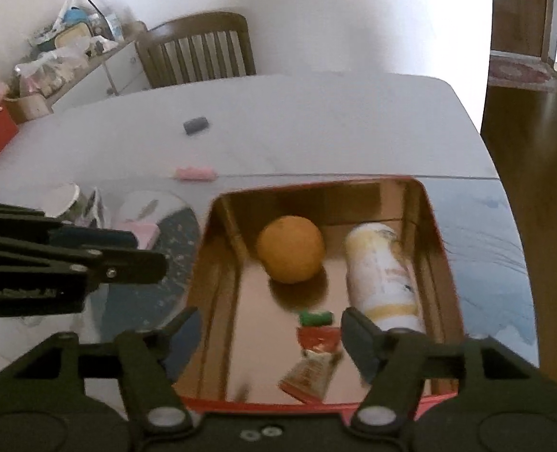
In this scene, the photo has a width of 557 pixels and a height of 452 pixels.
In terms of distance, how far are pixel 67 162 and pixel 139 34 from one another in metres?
0.836

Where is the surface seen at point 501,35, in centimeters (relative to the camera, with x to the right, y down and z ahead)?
(174.6, -149.5, 207.5)

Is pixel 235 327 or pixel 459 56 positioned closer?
pixel 235 327

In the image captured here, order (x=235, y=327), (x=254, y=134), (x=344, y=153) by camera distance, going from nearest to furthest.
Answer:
(x=235, y=327) < (x=344, y=153) < (x=254, y=134)

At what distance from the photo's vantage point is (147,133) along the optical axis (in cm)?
54.8

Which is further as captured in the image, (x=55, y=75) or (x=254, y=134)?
(x=55, y=75)

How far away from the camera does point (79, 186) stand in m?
0.487

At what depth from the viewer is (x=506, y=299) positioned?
0.248m

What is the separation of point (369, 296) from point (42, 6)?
152.0cm

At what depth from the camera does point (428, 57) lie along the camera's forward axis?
107.3 centimetres

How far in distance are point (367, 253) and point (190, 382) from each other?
0.499 ft

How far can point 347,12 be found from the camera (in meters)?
1.023

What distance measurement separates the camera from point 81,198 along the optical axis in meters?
0.442

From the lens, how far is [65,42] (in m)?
0.929

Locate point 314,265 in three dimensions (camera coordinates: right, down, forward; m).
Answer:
(0.027, 0.030, 0.266)

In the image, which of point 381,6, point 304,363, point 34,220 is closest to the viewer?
point 34,220

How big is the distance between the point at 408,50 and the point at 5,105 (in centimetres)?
131.9

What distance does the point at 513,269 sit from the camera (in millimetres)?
264

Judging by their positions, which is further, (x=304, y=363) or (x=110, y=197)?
(x=110, y=197)

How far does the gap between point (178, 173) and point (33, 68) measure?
2.531 feet

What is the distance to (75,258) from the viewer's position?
0.133m

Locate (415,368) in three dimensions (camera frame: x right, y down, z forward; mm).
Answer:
(32, 33, 73)

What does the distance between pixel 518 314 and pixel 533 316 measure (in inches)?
0.58
